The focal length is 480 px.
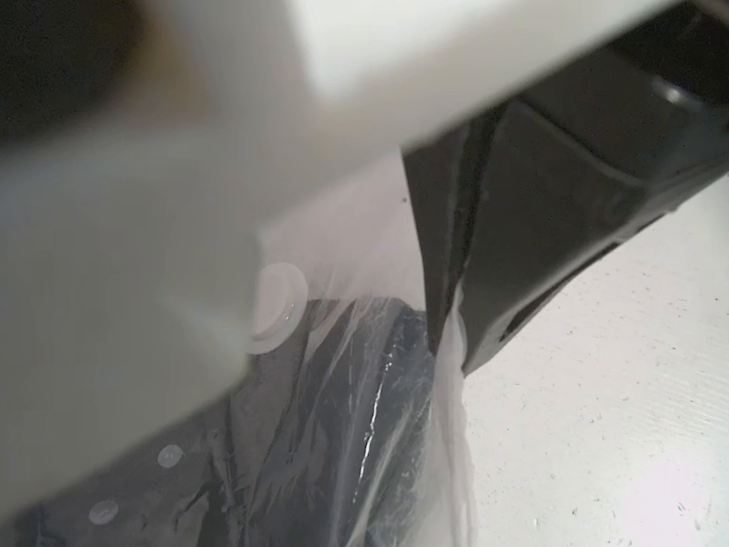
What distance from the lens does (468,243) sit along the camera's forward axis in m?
0.09

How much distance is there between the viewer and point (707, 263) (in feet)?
0.98

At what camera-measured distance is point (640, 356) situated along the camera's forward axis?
274 mm

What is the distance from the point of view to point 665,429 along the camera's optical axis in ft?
0.83

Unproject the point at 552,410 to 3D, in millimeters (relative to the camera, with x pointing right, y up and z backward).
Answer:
(111, -75, -265)

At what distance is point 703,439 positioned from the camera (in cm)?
24.6

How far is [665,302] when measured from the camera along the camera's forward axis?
0.29m

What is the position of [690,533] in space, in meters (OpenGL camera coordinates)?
(0.171, -0.127, -0.225)

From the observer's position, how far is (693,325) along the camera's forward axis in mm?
279

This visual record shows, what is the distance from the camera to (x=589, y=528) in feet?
0.76

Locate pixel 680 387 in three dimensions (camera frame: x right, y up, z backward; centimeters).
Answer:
(18.9, -6.3, -26.2)

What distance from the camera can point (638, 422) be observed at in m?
0.26
